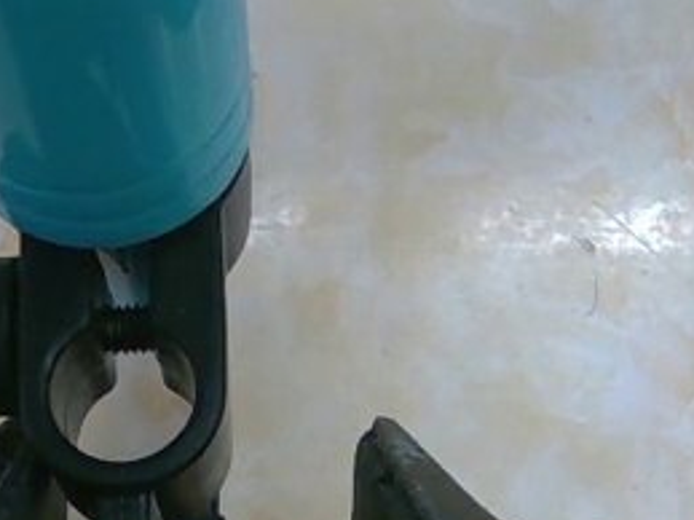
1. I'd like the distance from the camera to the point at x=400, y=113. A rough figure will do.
331 millimetres.
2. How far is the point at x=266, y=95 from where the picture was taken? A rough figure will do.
330 millimetres.
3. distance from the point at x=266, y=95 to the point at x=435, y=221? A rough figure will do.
59 millimetres.
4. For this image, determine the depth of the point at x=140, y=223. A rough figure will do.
121 millimetres.
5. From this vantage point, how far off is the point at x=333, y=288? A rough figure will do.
315 millimetres.
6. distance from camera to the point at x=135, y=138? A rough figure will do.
110 millimetres.
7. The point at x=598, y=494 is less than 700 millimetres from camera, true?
Yes.
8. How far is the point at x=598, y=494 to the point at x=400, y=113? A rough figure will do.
116 millimetres.
